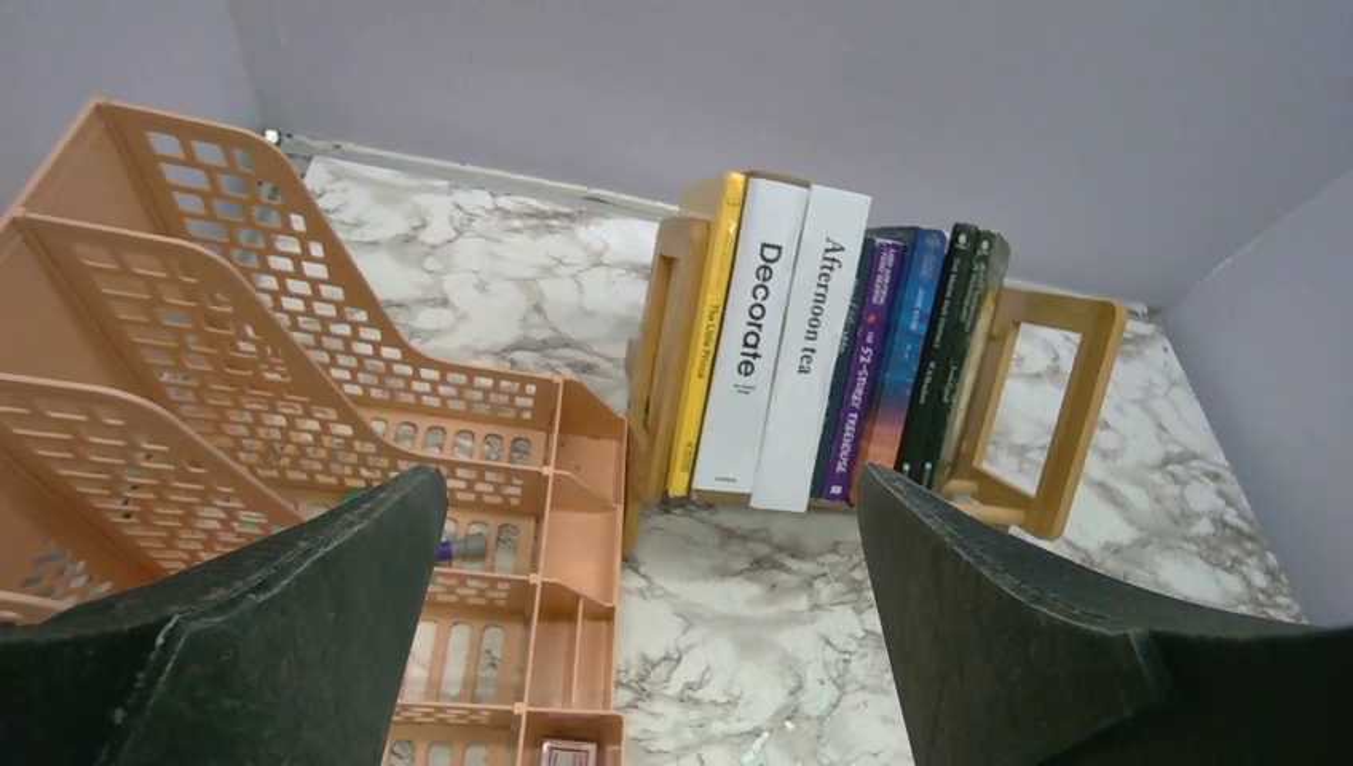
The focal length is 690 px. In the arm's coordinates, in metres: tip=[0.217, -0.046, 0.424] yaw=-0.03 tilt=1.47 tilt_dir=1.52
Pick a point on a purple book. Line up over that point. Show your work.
Purple book: at (889, 254)
Going straight down, the gripper lands at: (522, 724)
Error right in the image ≈ 0.206 m
Error up in the image ≈ 0.282 m
Image right, in the arm's axes = (cos(yaw), sin(yaw)) = (cos(-0.03), sin(-0.03)) = (1.000, -0.030)
Image up, in the arm's axes = (-sin(yaw), cos(yaw)) = (0.030, 1.000)
Move = error right · image right + error up · image up = 0.206 · (1.000, -0.030) + 0.282 · (0.030, 1.000) = (0.214, 0.276) m
New position = tip + move = (0.217, -0.046) + (0.214, 0.276) = (0.431, 0.230) m
Length of the move = √(0.214² + 0.276²) = 0.349 m
Lined up before the move (within 0.02 m)? 0.349 ≥ 0.02, so no
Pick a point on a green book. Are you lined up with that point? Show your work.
Green book: at (956, 272)
Going straight down, the gripper lands at: (522, 724)
Error right in the image ≈ 0.265 m
Error up in the image ≈ 0.285 m
Image right, in the arm's axes = (cos(yaw), sin(yaw)) = (cos(-0.03), sin(-0.03)) = (1.000, -0.030)
Image up, in the arm's axes = (-sin(yaw), cos(yaw)) = (0.030, 1.000)
Move = error right · image right + error up · image up = 0.265 · (1.000, -0.030) + 0.285 · (0.030, 1.000) = (0.274, 0.277) m
New position = tip + move = (0.217, -0.046) + (0.274, 0.277) = (0.491, 0.231) m
Length of the move = √(0.274² + 0.277²) = 0.390 m
Lined up (within 0.02 m)? 0.390 ≥ 0.02, so no
